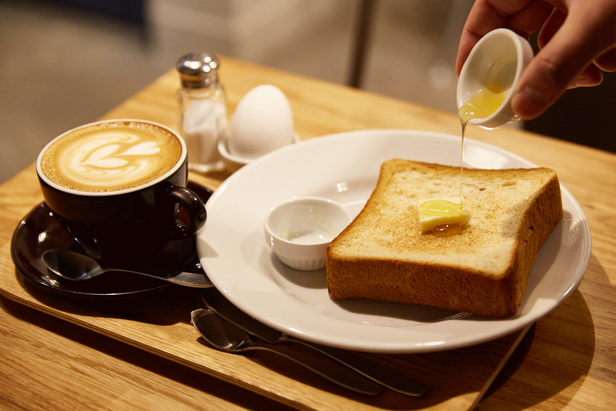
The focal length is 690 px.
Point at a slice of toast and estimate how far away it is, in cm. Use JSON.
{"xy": [451, 259], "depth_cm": 41.9}
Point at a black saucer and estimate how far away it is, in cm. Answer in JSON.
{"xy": [106, 283], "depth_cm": 43.8}
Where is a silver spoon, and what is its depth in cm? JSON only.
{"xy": [244, 344], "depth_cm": 40.9}
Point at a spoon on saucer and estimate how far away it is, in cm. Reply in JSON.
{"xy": [93, 269], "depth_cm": 44.2}
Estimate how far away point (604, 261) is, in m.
0.49
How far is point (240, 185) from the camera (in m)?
0.51
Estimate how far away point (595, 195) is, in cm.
56.2
